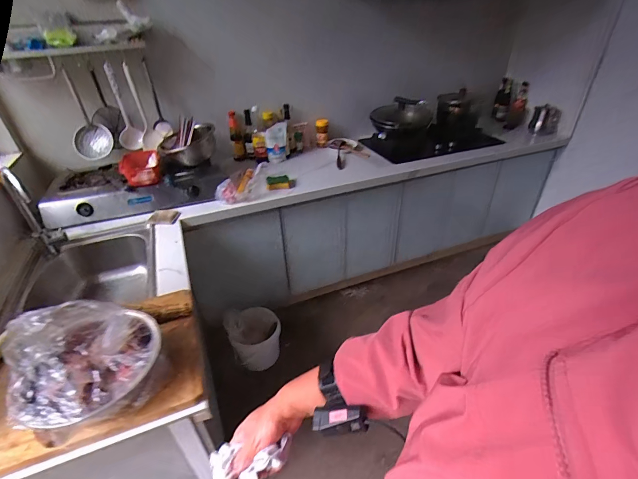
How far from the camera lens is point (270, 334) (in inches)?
66.59

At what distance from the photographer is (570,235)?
213mm

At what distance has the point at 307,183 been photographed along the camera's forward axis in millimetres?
1676

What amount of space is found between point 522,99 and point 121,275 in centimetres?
264.7

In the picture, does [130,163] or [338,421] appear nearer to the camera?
[338,421]

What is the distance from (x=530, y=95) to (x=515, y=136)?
1.418 ft

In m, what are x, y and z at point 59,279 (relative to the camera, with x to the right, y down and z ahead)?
(-0.894, 0.139, 1.165)

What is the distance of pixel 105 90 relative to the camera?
1476 millimetres

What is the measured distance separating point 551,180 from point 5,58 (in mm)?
2954

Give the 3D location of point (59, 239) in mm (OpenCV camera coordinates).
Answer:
(-935, -1, 1218)

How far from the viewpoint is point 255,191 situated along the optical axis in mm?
1506

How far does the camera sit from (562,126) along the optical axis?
2.166 meters

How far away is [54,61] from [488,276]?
70.77 inches

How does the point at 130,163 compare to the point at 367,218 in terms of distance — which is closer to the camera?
the point at 130,163

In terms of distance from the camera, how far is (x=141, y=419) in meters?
0.670

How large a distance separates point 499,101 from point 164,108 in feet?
7.208

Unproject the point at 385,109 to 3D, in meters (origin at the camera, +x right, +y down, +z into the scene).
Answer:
(0.381, -0.744, 1.927)

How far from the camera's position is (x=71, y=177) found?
147.6 cm

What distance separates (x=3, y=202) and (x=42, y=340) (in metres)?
0.904

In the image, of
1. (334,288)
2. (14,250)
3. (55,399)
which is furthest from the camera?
(334,288)

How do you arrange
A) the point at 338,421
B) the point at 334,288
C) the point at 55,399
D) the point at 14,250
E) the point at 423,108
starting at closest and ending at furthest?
1. the point at 338,421
2. the point at 55,399
3. the point at 14,250
4. the point at 423,108
5. the point at 334,288

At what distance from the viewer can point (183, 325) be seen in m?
0.848

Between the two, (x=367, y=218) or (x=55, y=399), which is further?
(x=367, y=218)
